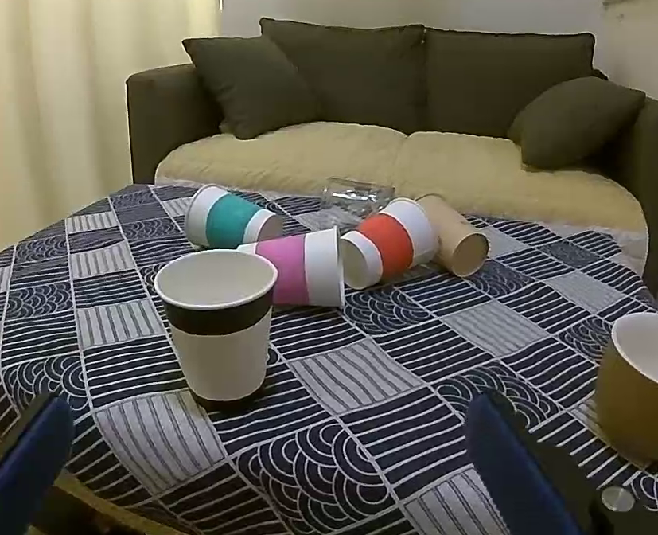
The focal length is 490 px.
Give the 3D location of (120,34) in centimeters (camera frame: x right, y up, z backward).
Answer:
(-61.5, 71.4, -126.6)

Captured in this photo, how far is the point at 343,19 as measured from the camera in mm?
1549

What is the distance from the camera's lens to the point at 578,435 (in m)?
0.290

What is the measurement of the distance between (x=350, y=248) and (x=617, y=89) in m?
0.885

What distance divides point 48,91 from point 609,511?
133.5 centimetres

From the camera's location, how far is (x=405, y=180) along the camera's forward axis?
3.385 ft

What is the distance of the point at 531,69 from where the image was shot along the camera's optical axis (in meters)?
1.267

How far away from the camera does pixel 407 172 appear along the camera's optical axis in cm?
104.8

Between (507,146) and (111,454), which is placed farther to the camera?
(507,146)

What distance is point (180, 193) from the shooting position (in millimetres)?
762

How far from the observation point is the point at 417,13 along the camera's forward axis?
4.838 ft

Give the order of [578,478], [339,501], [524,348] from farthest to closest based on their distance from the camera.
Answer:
[524,348] → [339,501] → [578,478]

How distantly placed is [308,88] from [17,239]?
92.8cm

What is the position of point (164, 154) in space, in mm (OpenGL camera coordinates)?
(-414, 290, -1167)

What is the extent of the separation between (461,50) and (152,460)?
1.421 meters

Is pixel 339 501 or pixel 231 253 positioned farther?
pixel 231 253

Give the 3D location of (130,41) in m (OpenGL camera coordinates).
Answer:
(-0.604, 0.714, -1.325)

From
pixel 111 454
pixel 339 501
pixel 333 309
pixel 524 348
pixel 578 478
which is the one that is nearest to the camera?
pixel 578 478

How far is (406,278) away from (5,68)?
3.387 feet

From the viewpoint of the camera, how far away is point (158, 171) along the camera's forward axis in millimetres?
1136

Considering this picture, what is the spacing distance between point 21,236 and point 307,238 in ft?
3.181

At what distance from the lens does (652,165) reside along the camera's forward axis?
864mm

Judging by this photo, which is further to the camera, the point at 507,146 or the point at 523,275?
the point at 507,146
